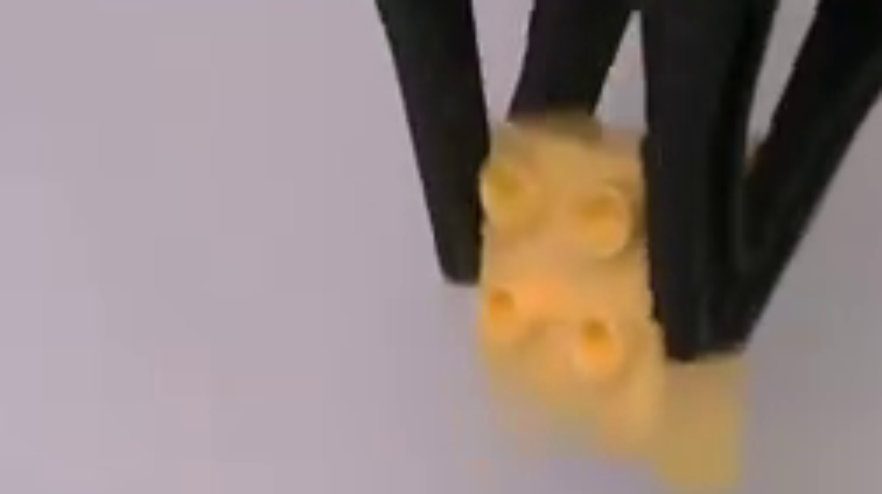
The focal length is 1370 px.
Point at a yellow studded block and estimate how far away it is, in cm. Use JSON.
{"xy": [568, 338], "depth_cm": 17.2}
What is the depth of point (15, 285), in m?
0.415
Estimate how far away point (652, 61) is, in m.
0.146
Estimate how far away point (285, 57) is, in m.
0.419
